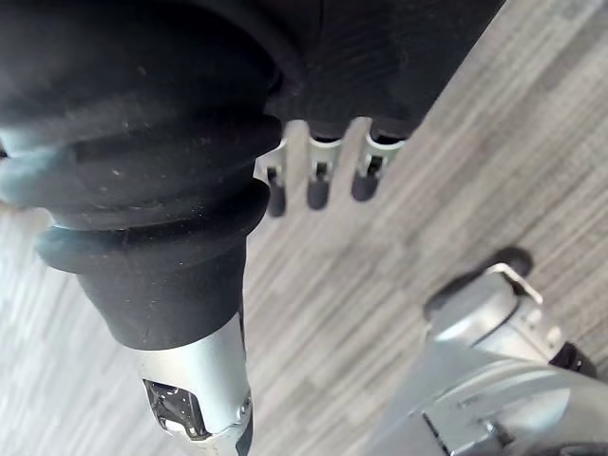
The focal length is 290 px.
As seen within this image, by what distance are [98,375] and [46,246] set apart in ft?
3.68

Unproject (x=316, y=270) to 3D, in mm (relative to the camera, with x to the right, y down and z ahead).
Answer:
(42, 64, 607)

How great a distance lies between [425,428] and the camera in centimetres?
22.1

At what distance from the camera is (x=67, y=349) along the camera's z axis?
988 millimetres

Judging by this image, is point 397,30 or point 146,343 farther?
point 146,343

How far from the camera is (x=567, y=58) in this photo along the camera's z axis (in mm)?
410

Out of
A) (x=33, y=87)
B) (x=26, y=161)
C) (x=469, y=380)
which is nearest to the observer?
(x=33, y=87)

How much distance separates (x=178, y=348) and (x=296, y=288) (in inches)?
20.74

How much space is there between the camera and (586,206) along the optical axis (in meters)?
0.42

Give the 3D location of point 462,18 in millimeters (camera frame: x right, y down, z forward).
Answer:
(40, -53, 68)

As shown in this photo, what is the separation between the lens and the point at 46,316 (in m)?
1.03

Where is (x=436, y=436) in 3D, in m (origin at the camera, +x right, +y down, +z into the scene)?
(0.101, 0.143, 0.208)

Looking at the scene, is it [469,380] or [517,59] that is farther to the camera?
[517,59]

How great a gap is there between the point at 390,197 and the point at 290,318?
34.0cm

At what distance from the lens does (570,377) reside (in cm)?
19.6

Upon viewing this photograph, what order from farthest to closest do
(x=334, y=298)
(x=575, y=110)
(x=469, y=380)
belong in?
(x=334, y=298)
(x=575, y=110)
(x=469, y=380)

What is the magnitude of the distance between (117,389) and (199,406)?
3.332 ft

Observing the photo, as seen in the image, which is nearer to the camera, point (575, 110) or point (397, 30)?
point (397, 30)

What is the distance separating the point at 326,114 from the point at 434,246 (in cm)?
49.9

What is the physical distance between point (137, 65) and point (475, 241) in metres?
0.55

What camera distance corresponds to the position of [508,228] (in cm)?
46.4

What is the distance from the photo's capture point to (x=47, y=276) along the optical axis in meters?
1.00

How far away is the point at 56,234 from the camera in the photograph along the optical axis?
81 mm
